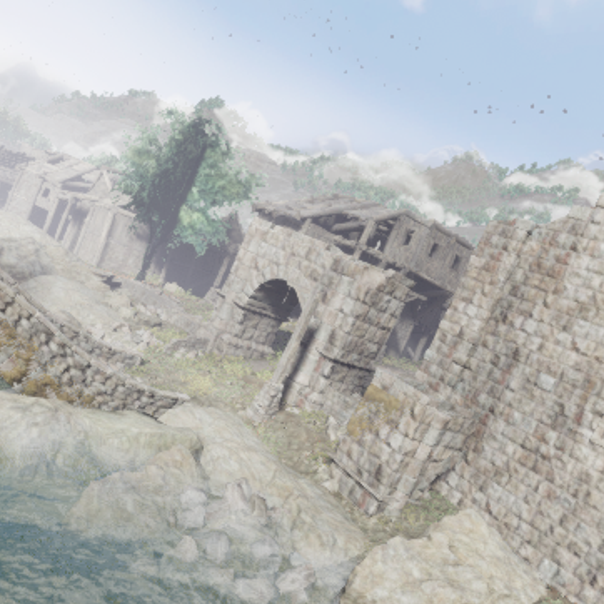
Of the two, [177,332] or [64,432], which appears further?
[177,332]

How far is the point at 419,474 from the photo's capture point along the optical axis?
1489 cm

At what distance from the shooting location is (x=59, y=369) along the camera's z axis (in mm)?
14412

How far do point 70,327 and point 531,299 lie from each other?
14828mm

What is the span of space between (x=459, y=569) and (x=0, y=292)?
485 inches

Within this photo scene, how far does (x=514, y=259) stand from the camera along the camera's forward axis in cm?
1652

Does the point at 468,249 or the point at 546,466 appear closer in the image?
the point at 546,466

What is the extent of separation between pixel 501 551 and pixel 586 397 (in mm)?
4991

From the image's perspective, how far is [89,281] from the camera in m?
30.1

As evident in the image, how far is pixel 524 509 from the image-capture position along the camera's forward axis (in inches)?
569

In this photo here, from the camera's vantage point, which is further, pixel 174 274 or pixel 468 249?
pixel 174 274

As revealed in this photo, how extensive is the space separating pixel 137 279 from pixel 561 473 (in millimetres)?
33206

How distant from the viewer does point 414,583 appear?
10359 mm

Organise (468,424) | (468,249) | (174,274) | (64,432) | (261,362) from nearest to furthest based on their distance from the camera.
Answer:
(64,432)
(468,424)
(261,362)
(468,249)
(174,274)

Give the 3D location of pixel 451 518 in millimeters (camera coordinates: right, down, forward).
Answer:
(3288, 4868, 11884)

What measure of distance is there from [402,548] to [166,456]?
6.48m

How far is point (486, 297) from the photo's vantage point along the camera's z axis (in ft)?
54.8

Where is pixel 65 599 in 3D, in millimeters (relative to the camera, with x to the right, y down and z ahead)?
(-4341, 5481, 8973)

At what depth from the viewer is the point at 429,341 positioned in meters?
40.7

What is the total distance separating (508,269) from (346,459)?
24.1 feet

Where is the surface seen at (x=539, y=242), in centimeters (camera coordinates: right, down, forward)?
(677, -161, 1641)

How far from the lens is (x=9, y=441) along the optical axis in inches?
480

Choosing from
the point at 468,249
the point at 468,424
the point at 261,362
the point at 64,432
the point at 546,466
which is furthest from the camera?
the point at 468,249
